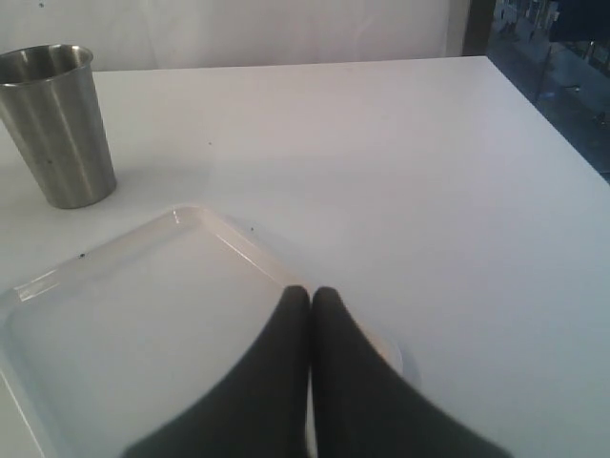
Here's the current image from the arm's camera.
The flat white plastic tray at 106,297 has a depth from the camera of 342 mm.
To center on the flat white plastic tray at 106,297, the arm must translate left.
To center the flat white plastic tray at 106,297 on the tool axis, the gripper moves 142 mm left and 106 mm down.
